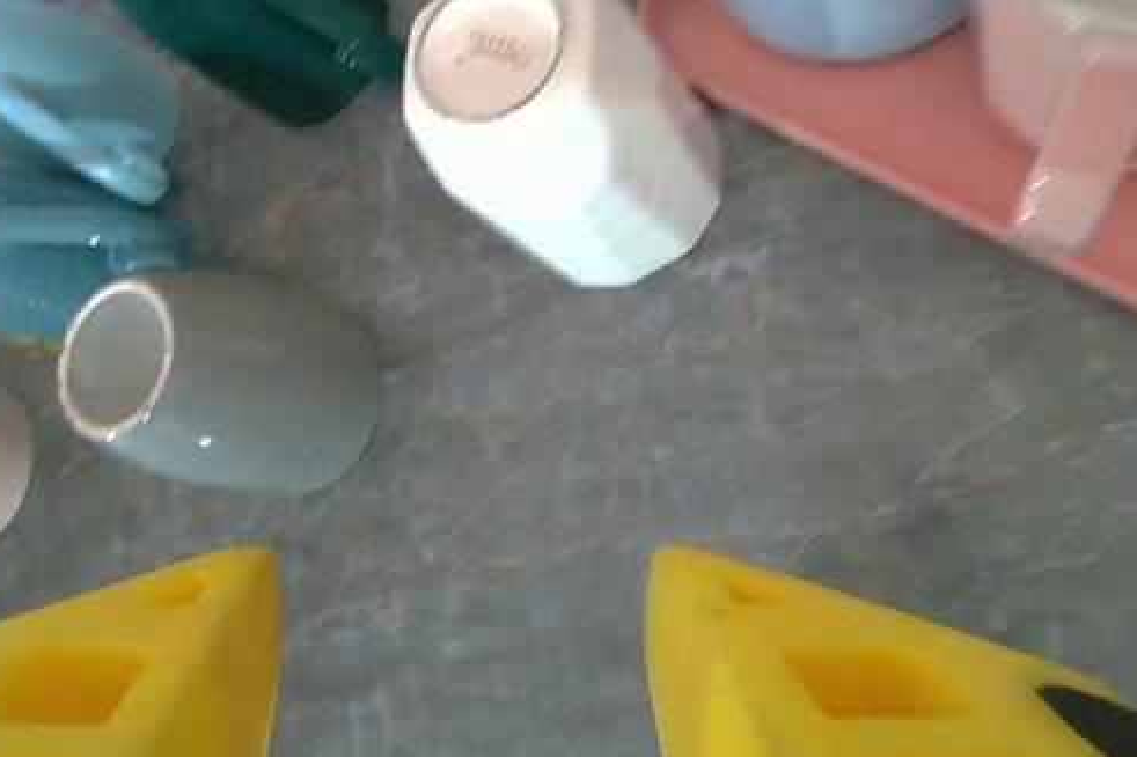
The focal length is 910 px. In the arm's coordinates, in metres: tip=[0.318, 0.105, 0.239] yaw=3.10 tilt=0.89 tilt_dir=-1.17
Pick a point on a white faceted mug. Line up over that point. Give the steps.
White faceted mug: at (563, 119)
Where the gripper would land: (797, 561)
Error right in the image ≈ -0.031 m
Error up in the image ≈ 0.112 m
Image right, in the arm's axes = (cos(yaw), sin(yaw)) = (cos(3.10), sin(3.10)) = (-0.999, 0.042)
Image up, in the arm's axes = (-sin(yaw), cos(yaw)) = (-0.042, -0.999)
Move = error right * image right + error up * image up = -0.031 * (-0.999, 0.042) + 0.112 * (-0.042, -0.999) = (0.026, -0.113) m
Target = tip + move = (0.318, 0.105) + (0.026, -0.113) = (0.344, -0.008) m
Distance to move = sqrt(0.026^2 + (-0.113)^2) = 0.116 m
Already lined up (within 0.02 m)? 0.116 >= 0.02, so no
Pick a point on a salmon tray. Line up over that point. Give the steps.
Salmon tray: at (869, 130)
Where the gripper would land: (797, 561)
Error right in the image ≈ 0.039 m
Error up in the image ≈ 0.137 m
Image right, in the arm's axes = (cos(yaw), sin(yaw)) = (cos(3.10), sin(3.10)) = (-0.999, 0.042)
Image up, in the arm's axes = (-sin(yaw), cos(yaw)) = (-0.042, -0.999)
Move = error right * image right + error up * image up = 0.039 * (-0.999, 0.042) + 0.137 * (-0.042, -0.999) = (-0.045, -0.135) m
Target = tip + move = (0.318, 0.105) + (-0.045, -0.135) = (0.273, -0.030) m
Distance to move = sqrt((-0.045)^2 + (-0.135)^2) = 0.142 m
Already lined up (within 0.02 m)? 0.142 >= 0.02, so no
